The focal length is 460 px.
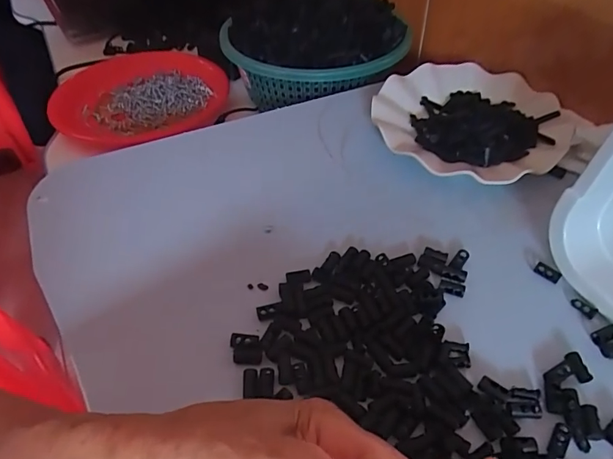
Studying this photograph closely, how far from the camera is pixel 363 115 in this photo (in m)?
0.462

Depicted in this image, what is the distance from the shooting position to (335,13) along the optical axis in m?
0.512

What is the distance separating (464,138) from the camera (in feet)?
1.375

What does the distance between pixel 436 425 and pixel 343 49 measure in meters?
0.386

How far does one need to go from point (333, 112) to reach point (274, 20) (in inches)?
7.05

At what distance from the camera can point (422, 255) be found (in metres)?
0.344

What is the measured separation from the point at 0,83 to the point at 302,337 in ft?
5.337

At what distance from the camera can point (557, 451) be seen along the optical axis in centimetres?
25.3

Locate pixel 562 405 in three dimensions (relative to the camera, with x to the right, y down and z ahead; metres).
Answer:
(0.151, 0.104, 0.270)

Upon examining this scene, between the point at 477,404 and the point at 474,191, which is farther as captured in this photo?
the point at 474,191

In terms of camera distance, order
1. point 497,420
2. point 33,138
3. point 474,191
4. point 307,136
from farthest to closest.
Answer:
point 33,138 → point 307,136 → point 474,191 → point 497,420

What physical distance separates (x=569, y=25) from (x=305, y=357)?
446mm

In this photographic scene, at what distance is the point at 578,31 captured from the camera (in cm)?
48.5

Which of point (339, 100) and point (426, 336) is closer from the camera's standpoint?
point (426, 336)

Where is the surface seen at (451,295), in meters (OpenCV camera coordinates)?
(0.102, 0.046, 0.323)

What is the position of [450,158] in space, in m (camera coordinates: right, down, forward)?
(0.129, -0.064, 0.411)

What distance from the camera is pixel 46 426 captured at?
0.221 meters

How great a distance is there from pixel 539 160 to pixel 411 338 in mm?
213

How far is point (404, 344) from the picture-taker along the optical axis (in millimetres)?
294

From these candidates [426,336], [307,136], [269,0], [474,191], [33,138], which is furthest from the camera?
[33,138]

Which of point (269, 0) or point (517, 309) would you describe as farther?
point (269, 0)

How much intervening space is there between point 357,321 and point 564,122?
0.286 metres

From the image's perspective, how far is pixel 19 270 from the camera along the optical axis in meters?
1.684
